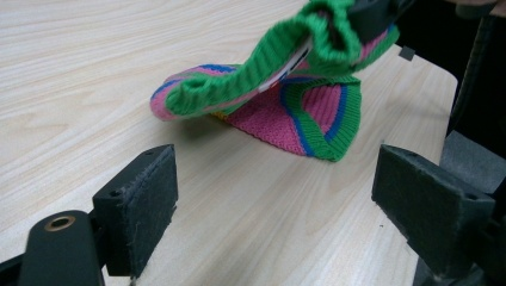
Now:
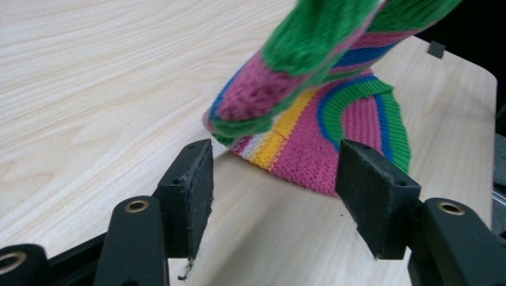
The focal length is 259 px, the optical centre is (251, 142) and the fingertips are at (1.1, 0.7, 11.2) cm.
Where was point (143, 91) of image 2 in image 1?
[144, 68]
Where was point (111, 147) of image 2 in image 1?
[116, 109]
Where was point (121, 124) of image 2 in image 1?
[124, 92]
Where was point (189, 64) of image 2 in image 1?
[184, 50]
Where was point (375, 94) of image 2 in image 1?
[341, 84]
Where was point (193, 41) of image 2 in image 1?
[190, 31]
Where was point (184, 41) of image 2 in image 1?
[181, 31]
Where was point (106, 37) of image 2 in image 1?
[113, 23]
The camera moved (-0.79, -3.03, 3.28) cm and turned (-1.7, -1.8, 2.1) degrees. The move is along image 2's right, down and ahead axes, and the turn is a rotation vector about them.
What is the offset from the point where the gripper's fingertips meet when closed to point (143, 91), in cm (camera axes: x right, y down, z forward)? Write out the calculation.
Match in image 1: (144, 68)
Lens distortion: small
With the camera's turn undone = (144, 68) rotated by (1.7, 1.8, -2.1) degrees = (150, 64)
Disparity in y = 64 - 91 = -27 px
Pixels from centre = 64 - 142 = -78 px
Depth = (focal length * move down - pixels from centre * move ahead) / disparity = (259 * (-3.03) - (-78) * 3.28) / (-27) = (-784.77 - (-255.84)) / (-27) = -528.93 / (-27) = 19.6 cm
Right of the camera = (x - centre x) * depth / focal length = (143 - 251) * 19.6 / 259 = -8.2 cm
Down from the camera = (y - centre y) * depth / focal length = (91 - 142) * 19.6 / 259 = -3.9 cm
From the fingertips = (right, down, depth) - fingertips = (-8.2, -3.9, 19.6) - (1.1, 0.7, 11.2) = (-9.3, -4.6, 8.4) cm
Between the fingers? no
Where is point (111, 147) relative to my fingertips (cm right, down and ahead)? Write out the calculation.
Match in image 1: (116, 109)
Lens distortion: small
With the camera's turn undone = (116, 109) rotated by (1.7, 1.8, -2.1) degrees = (124, 107)
Disparity in y = 107 - 147 = -40 px
Pixels from centre = 107 - 142 = -35 px
Depth = (focal length * move down - pixels from centre * move ahead) / disparity = (259 * (-3.03) - (-35) * 3.28) / (-40) = (-784.77 - (-114.8)) / (-40) = -669.97 / (-40) = 16.7 cm
Right of the camera = (x - centre x) * depth / focal length = (111 - 251) * 16.7 / 259 = -9.0 cm
Down from the camera = (y - centre y) * depth / focal length = (147 - 142) * 16.7 / 259 = 0.3 cm
From the fingertips = (right, down, depth) - fingertips = (-9.0, 0.3, 16.7) - (1.1, 0.7, 11.2) = (-10.1, -0.4, 5.5) cm
Between the fingers? no
